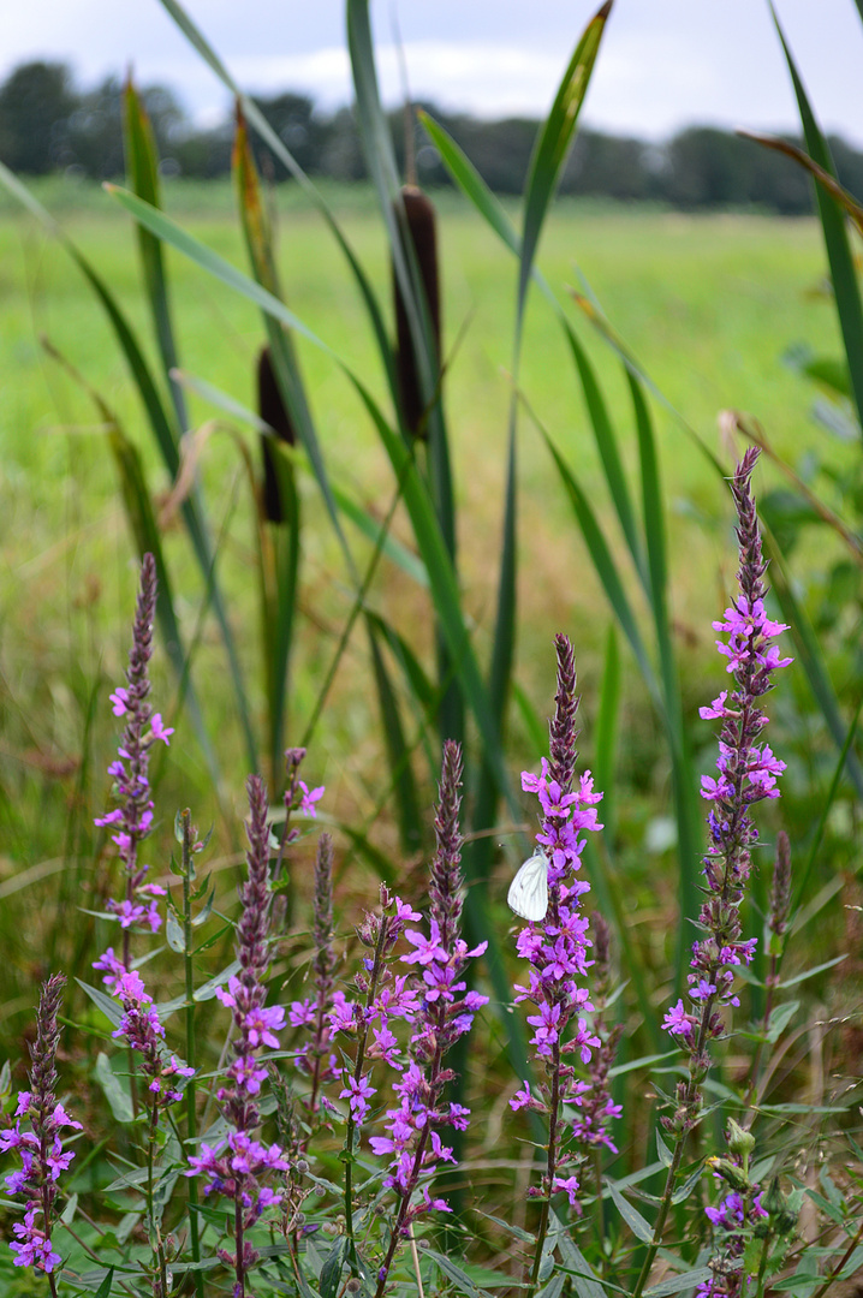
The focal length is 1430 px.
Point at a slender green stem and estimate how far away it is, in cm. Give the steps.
Position in the image: (357, 1079)
Edges: (352, 1274), (384, 915)
Size in pixels = √((384 - 352)² + (1274 - 915)²) = 360 px
Physical size ≈ 13.3 cm
Distance from the camera = focal length · physical size / size in pixels = 1430 · 13.3 / 360 = 52.8 cm
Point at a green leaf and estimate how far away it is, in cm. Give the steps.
Position in the image: (147, 240)
Edges: (129, 79), (180, 430)
Size in pixels = √((180 - 129)² + (430 - 79)²) = 355 px
Physical size ≈ 21.7 cm
Distance from the camera = focal length · physical size / size in pixels = 1430 · 21.7 / 355 = 87.4 cm
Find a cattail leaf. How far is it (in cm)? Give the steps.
Position in the image: (666, 677)
Edges: (624, 365), (682, 983)
Size in pixels = √((682 - 624)² + (983 - 365)²) = 621 px
Physical size ≈ 33.1 cm
Distance from the camera = focal length · physical size / size in pixels = 1430 · 33.1 / 621 = 76.2 cm
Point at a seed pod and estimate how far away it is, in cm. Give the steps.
Position in the image: (433, 302)
Edges: (414, 434), (420, 190)
Size in pixels = √((420 - 414)² + (434 - 190)²) = 244 px
Physical size ≈ 14.8 cm
Distance from the camera = focal length · physical size / size in pixels = 1430 · 14.8 / 244 = 86.7 cm
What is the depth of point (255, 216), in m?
0.85
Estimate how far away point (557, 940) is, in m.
0.53
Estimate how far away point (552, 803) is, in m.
0.52
